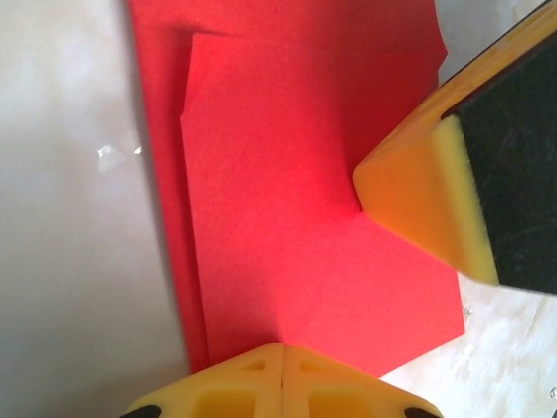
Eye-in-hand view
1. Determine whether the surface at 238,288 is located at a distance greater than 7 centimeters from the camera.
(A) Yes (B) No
A
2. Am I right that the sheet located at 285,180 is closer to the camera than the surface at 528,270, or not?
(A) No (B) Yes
A
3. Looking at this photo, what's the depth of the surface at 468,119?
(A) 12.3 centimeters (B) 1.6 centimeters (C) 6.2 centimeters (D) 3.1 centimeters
C
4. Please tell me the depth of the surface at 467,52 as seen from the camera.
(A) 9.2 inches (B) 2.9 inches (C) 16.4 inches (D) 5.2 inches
D
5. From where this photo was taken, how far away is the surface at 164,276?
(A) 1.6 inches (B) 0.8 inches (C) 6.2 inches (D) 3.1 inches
D
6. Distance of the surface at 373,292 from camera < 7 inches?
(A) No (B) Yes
B
